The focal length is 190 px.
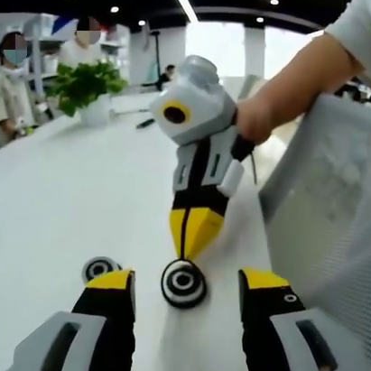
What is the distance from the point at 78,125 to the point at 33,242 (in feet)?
2.506

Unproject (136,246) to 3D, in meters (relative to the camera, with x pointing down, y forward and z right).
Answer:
(0.074, 0.218, -0.059)

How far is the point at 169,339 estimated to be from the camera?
0.417 feet

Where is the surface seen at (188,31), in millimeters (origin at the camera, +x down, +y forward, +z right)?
(-4022, 3815, 100)

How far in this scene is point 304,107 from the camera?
0.219 meters

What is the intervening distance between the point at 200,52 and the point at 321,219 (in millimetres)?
5182

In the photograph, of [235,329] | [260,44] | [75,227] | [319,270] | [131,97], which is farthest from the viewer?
[260,44]

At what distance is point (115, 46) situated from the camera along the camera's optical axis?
10.190 feet

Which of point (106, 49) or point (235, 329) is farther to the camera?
point (106, 49)

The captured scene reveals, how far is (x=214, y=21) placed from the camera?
140.08 inches

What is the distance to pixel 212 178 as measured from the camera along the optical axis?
0.563 ft

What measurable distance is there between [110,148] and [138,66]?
4774mm

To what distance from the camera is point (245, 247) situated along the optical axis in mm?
212

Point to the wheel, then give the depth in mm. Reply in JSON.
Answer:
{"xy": [183, 282], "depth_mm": 159}

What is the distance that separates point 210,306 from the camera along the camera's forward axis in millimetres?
154

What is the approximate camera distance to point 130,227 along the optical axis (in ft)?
0.807

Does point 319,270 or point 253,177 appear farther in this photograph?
point 253,177

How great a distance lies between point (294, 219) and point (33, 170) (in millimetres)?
605
